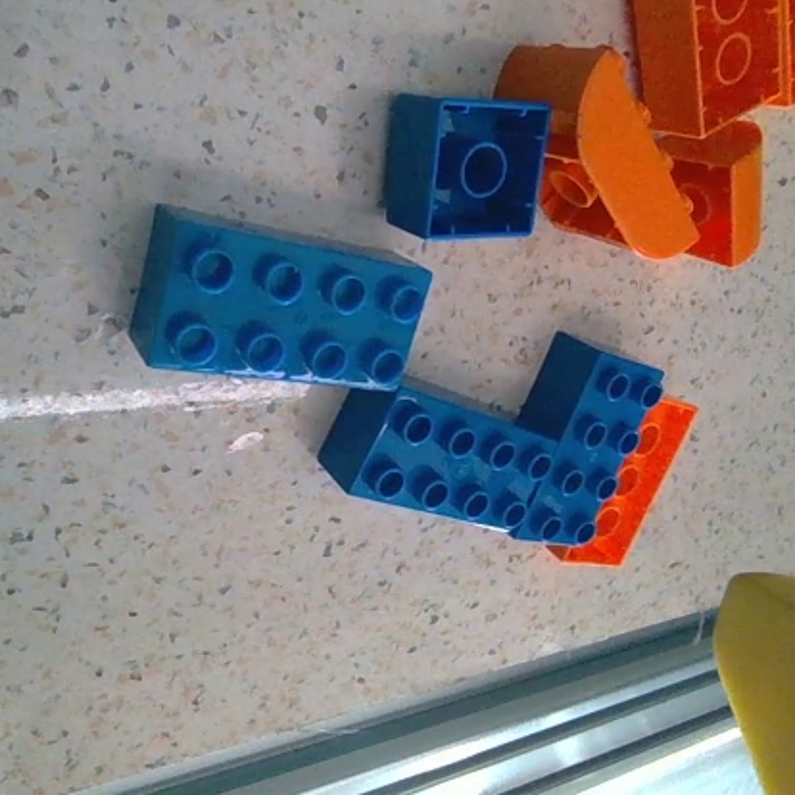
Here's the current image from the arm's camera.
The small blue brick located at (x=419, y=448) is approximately 0.032 metres in width.
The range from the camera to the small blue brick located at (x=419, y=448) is 0.198 metres.
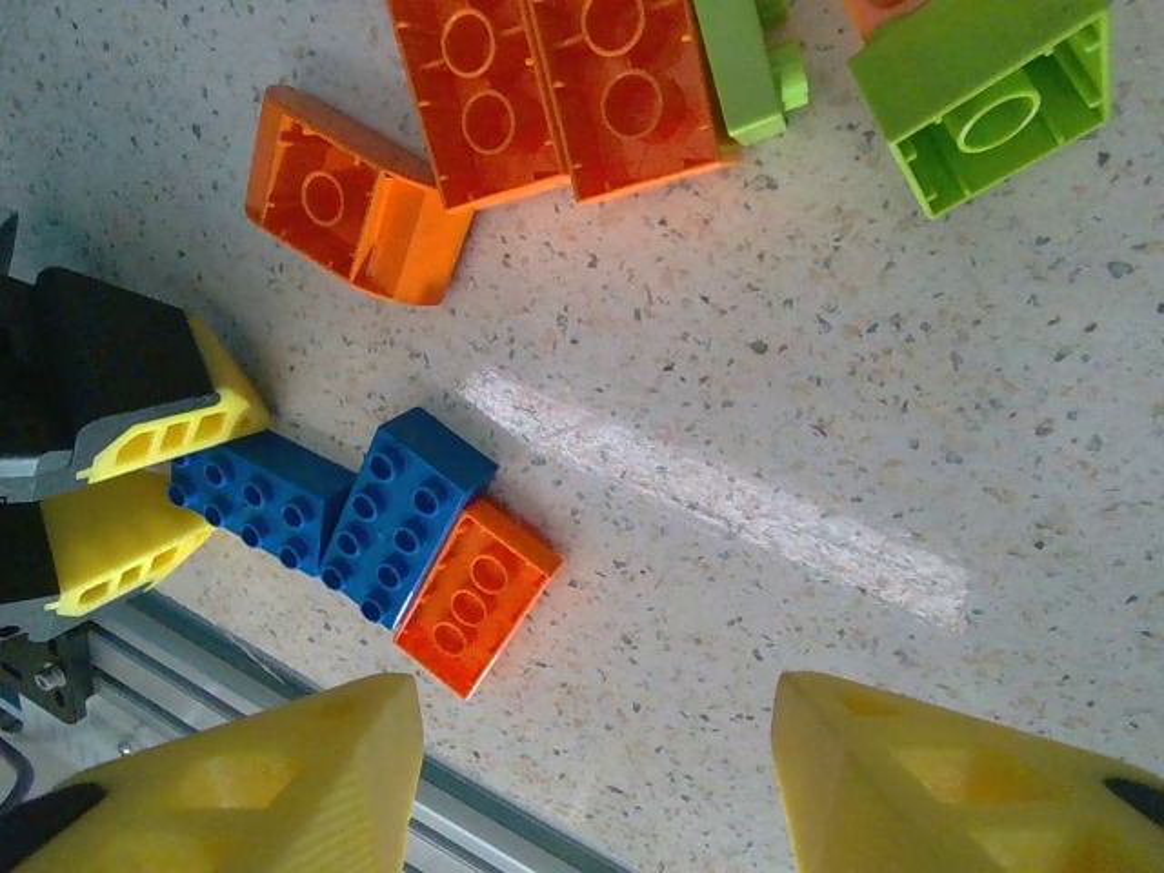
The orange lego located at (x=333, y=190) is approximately 0.035 metres in width.
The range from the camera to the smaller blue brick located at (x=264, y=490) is 0.221 metres.
